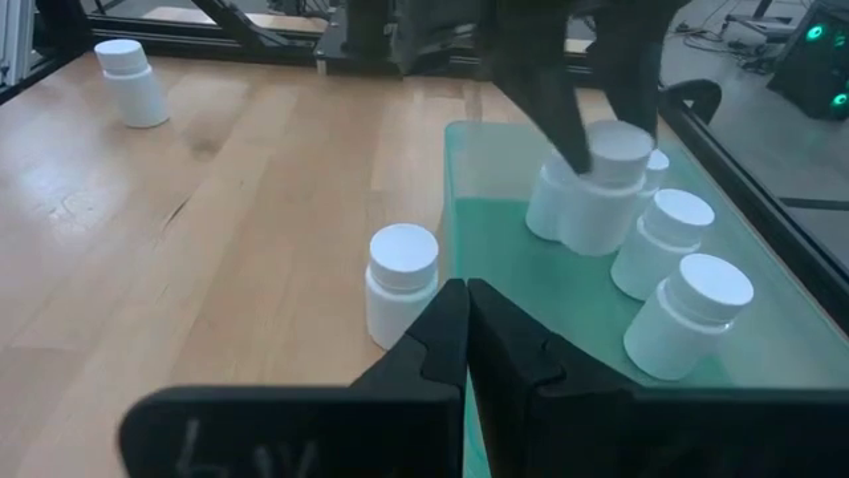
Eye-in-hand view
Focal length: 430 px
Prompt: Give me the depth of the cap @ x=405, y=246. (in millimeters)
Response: I'd say 220 millimeters.

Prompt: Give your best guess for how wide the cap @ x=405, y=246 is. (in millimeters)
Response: Around 33 millimeters, I'd say.

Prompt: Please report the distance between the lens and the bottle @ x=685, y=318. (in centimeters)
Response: About 22 centimeters from the camera.

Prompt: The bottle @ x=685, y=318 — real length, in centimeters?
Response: I'd guess 7 centimeters.

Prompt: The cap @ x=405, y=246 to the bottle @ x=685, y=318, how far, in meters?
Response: Approximately 0.15 meters.

